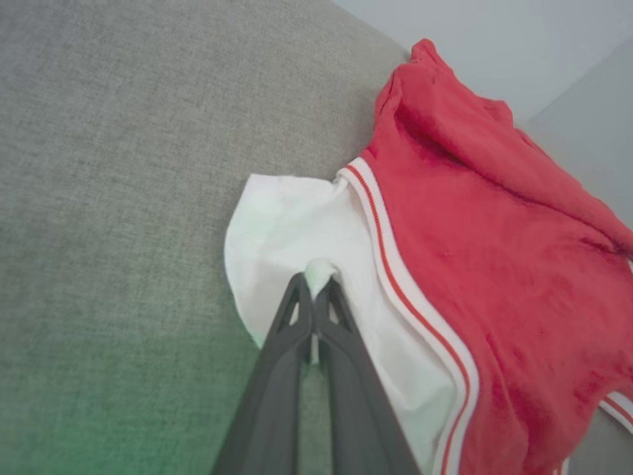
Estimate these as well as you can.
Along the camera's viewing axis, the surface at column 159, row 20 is 16.2 centimeters out.
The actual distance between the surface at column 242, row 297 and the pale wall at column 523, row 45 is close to 68.1 centimeters.
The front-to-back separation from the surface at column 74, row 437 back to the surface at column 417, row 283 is 6.7 centimeters.
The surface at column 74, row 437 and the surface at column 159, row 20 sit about 18.4 centimeters from each other.
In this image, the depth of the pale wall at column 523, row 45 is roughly 54.6 centimeters.
